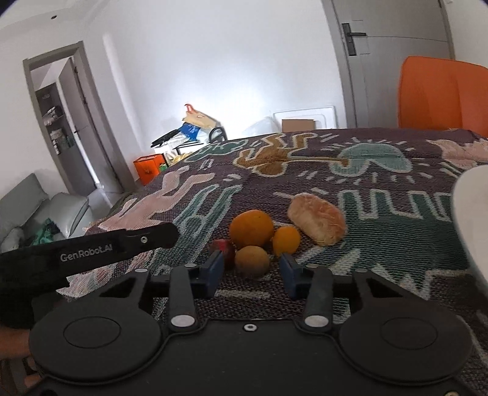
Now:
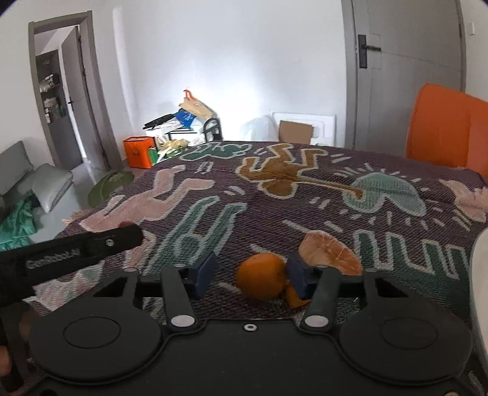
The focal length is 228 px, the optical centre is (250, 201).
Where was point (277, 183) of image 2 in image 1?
[269, 165]
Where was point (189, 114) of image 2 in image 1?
[193, 127]
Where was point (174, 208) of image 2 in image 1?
[180, 199]
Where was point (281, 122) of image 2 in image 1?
[283, 121]
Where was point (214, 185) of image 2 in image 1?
[214, 176]
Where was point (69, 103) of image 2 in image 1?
[75, 132]
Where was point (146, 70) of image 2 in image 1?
[145, 90]
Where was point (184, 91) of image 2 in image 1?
[186, 106]
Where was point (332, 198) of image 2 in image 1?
[319, 169]
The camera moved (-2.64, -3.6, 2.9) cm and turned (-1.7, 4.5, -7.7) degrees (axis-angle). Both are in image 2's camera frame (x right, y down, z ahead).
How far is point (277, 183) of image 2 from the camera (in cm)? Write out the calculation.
Match in image 1: (269, 165)
Lens distortion: small
Corrected for the turn = (269, 165) rotated by (1.7, -4.5, 7.7) degrees = (256, 160)
Parallax in y = 160 − 183 = -23 px
Pixels from centre = 160 − 201 = -41 px
Depth = (focal length × move down − pixels from centre × move ahead) ÷ parallax = (228 × (-3.6) − (-41) × 2.9) ÷ (-23) = (-820.8 − (-118.9)) ÷ (-23) = -701.9 ÷ (-23) = 30.5 cm
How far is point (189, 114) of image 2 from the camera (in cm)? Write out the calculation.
Match in image 1: (193, 127)
Lens distortion: too large to triangulate
Depth ≈ 167.8 cm
